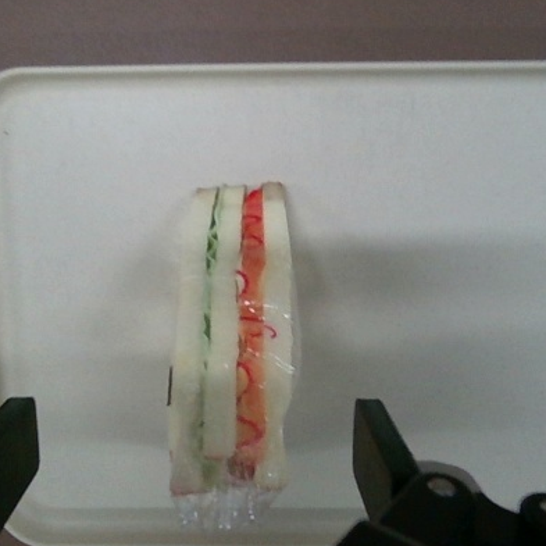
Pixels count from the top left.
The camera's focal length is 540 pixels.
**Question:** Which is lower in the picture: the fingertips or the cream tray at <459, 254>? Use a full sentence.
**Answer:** The fingertips are lower in the picture.

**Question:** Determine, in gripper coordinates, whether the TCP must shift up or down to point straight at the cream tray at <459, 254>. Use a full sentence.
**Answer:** For pointing at the cream tray at <459, 254>, the required vertical shift in the gripper's frame is up.

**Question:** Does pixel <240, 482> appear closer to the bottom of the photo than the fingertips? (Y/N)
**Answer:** Y.

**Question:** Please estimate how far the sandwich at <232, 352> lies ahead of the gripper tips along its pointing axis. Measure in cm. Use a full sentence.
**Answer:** Moving straight along its axis, the tool tip reaches the level of the sandwich at <232, 352> after 4.7 cm.

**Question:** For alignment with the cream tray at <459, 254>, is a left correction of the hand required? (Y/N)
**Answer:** N

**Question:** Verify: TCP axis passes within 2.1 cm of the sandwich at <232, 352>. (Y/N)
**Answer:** Y

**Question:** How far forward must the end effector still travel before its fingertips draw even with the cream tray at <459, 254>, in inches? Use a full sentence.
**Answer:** Projected onto the approach axis, the distance from the fingertips to the cream tray at <459, 254> comes to 4.9 in.

